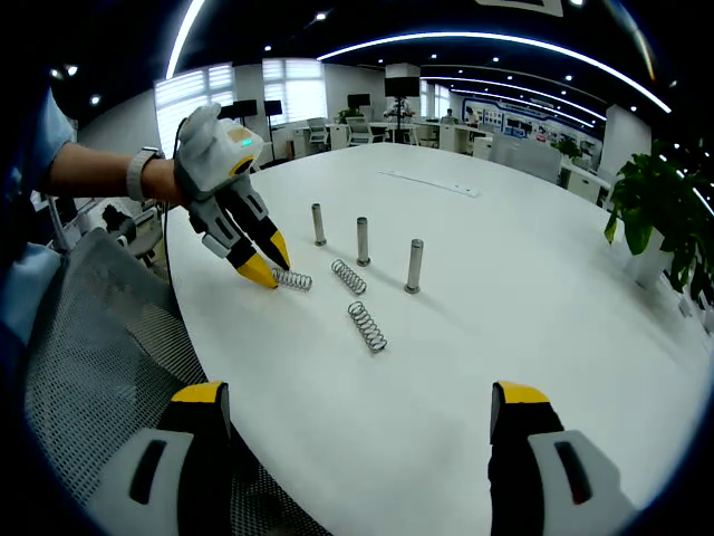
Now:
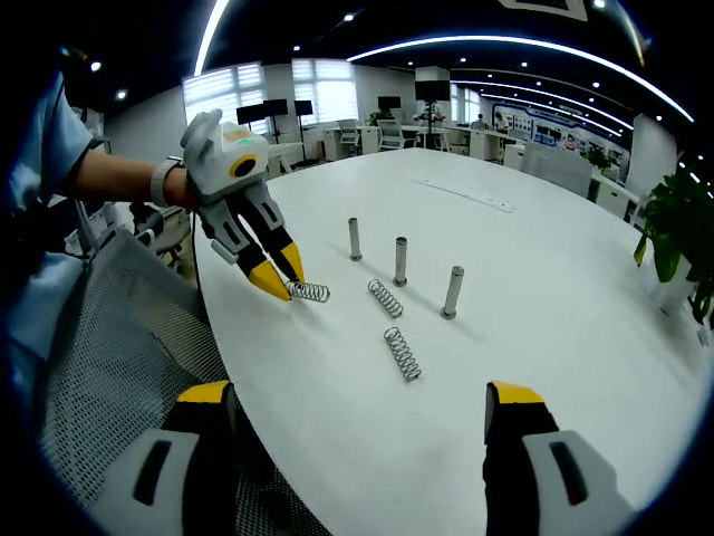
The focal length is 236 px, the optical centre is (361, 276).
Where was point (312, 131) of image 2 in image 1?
[282, 130]
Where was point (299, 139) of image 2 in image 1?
[268, 139]
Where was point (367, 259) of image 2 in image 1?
[331, 244]
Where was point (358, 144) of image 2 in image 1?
[327, 142]
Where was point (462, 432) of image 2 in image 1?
[434, 402]
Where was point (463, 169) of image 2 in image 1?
[432, 161]
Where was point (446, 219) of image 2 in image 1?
[410, 204]
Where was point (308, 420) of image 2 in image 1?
[277, 397]
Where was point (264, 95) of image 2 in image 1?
[235, 96]
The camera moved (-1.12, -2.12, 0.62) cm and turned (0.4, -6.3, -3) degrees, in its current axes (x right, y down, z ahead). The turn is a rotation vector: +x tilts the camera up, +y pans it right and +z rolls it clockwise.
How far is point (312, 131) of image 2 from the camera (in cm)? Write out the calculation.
In image 1: (282, 130)
Lens distortion: too large to triangulate
Depth ~ 416.9 cm
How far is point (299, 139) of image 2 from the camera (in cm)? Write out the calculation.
In image 1: (268, 139)
Lens distortion: too large to triangulate
Depth ~ 407.8 cm
